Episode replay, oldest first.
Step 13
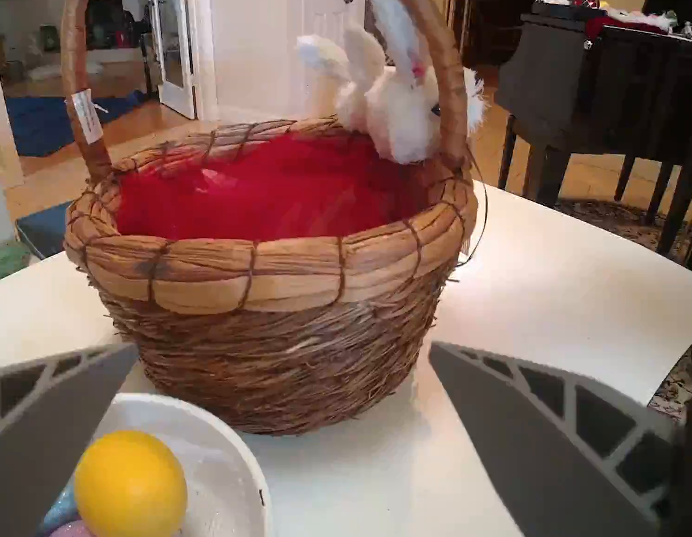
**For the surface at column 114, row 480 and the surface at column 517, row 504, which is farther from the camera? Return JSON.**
{"result": "surface at column 114, row 480"}

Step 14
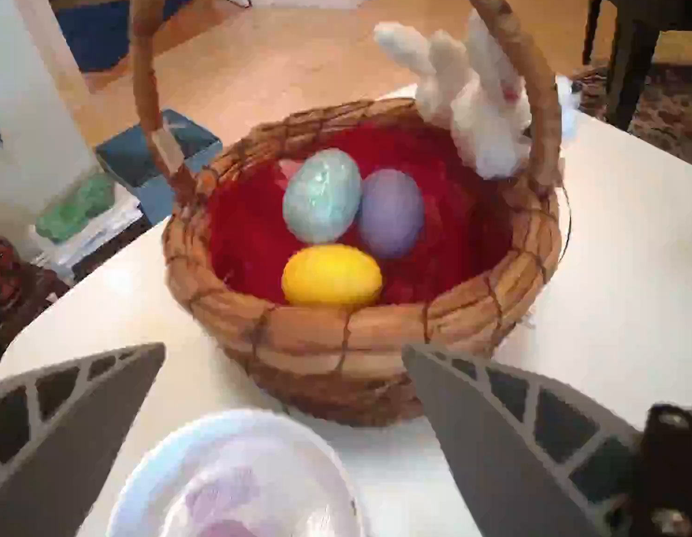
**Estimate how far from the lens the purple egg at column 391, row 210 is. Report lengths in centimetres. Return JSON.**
{"result_cm": 25.0}

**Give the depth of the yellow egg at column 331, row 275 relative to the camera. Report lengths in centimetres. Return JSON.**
{"result_cm": 23.3}

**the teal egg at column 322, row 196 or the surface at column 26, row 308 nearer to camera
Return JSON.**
{"result": "teal egg at column 322, row 196"}

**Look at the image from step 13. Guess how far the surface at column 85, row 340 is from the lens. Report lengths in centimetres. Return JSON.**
{"result_cm": 30.8}

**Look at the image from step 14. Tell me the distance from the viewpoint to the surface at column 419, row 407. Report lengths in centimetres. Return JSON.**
{"result_cm": 28.4}

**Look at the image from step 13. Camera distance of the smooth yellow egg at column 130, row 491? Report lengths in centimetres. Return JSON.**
{"result_cm": 14.7}

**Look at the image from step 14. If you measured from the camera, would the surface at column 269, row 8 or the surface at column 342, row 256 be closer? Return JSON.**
{"result": "surface at column 342, row 256"}

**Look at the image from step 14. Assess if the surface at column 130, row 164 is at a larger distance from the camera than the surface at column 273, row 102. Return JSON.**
{"result": false}

